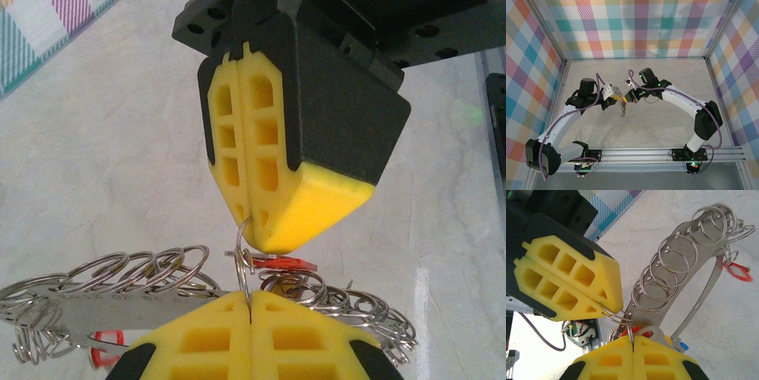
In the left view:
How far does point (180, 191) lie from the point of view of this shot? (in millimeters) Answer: 376 mm
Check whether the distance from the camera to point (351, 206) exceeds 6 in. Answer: no
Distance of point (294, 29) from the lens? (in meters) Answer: 0.07 m
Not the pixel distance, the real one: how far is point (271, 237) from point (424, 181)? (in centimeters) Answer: 35 cm
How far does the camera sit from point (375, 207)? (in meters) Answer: 0.36 m
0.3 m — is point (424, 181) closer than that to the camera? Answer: no
